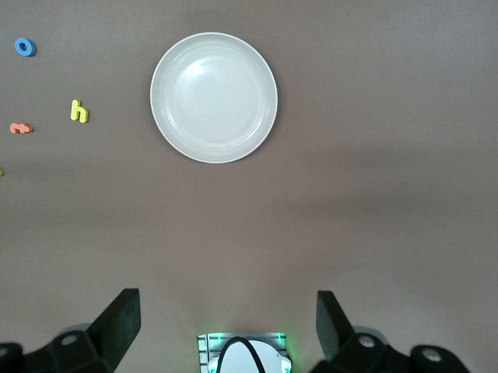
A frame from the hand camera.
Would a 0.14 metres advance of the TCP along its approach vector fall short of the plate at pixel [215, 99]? yes
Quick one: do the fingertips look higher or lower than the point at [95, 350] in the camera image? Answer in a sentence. The fingertips are higher in the camera image.
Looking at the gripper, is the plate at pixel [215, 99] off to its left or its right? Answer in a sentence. The lateral correction needed for the plate at pixel [215, 99] is to the left.
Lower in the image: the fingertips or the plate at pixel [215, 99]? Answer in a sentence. In the image, the fingertips appear lower than the plate at pixel [215, 99].
